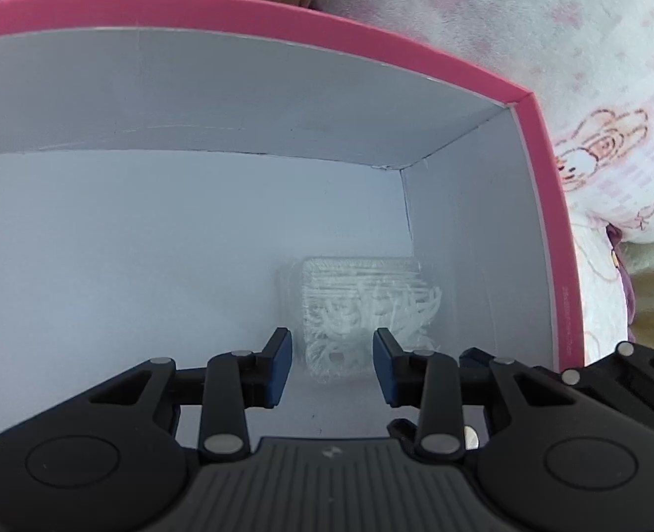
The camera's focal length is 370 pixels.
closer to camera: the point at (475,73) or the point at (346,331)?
point at (475,73)

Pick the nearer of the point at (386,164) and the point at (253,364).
point at (253,364)

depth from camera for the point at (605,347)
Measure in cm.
31.8

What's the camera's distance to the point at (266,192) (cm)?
19.2

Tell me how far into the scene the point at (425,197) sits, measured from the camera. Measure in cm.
21.1

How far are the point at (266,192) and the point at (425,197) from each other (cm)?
9.3

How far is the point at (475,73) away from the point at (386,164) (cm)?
9.7

